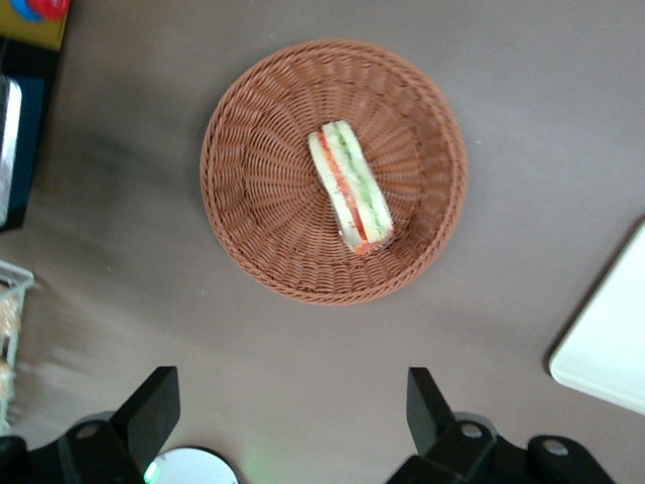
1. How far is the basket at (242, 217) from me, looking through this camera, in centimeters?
48.3 centimeters
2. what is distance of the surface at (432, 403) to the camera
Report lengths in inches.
4.7 inches
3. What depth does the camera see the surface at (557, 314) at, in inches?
20.6 inches
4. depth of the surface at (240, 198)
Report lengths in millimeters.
483 millimeters
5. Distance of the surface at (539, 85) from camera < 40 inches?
Yes
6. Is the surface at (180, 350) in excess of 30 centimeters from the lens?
Yes
